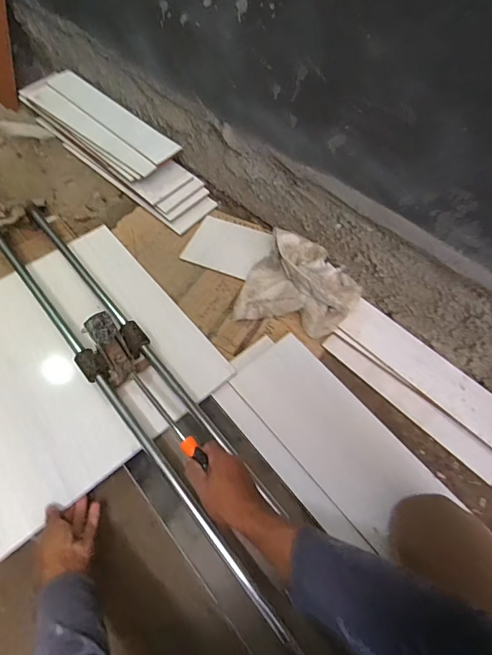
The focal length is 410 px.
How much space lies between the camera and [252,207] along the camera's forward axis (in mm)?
1057

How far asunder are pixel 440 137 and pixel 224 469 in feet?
1.832

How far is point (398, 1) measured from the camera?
1.629 feet

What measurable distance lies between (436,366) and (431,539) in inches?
13.90

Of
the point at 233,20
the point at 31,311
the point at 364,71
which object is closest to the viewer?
the point at 364,71

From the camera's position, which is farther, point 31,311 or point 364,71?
point 31,311

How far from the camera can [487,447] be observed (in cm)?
83.0

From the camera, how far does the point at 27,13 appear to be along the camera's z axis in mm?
1188

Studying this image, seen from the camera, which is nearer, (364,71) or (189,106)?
(364,71)

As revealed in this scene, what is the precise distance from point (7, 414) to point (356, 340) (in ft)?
2.332

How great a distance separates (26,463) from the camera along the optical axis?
745 millimetres

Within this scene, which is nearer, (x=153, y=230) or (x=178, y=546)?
(x=178, y=546)

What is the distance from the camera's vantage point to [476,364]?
86.1 cm

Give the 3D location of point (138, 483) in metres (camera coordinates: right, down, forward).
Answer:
(-0.190, 0.272, 0.750)

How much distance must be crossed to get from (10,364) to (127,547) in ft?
1.331

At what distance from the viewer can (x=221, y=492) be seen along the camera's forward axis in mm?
572

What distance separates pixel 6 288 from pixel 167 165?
0.527 meters

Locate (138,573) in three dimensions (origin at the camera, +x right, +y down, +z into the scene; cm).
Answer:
(-18.2, 41.1, 72.6)

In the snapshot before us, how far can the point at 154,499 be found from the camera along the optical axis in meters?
0.738

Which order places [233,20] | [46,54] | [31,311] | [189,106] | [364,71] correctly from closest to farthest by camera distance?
[364,71] < [233,20] < [31,311] < [189,106] < [46,54]

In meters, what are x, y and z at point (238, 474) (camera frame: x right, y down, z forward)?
(-0.012, 0.202, 0.592)

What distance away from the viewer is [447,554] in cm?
63.5

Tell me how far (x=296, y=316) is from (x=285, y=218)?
9.66 inches
